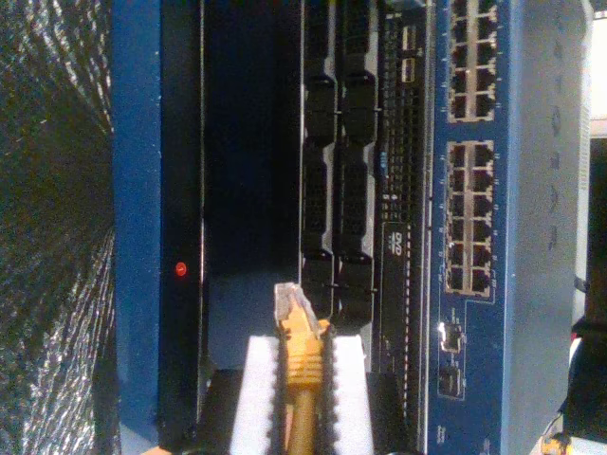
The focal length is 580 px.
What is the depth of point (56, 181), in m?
0.338
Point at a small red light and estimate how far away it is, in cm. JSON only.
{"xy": [180, 269], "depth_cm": 45.4}
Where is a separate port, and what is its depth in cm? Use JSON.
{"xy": [450, 374], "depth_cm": 34.2}
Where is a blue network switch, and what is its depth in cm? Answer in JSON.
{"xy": [510, 116], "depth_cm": 32.1}
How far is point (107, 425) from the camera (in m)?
0.362
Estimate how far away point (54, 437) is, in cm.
32.8
